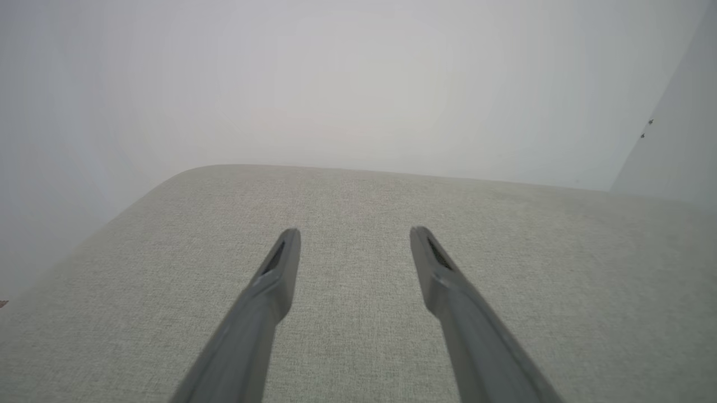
Input: The spot at <281, 357> or the spot at <246, 143>: which one is nearer the camera?
Output: spot at <281, 357>
Input: Tell me the distance between the camera and the spot at <505, 238>. (in inches) A rough figure will do. Leave out the unit.
Output: 13
Input: Is it the case that the spot at <498, 197> is closer to the camera than the spot at <182, 361>?
Output: no
Input: The spot at <264, 110> — depth? (in inches) A rough figure will do. Leave out the unit.
Output: 25
Input: Need depth of the spot at <462, 162> from the camera. (in inches) A rough figure will do. Leave out the unit.
Output: 28
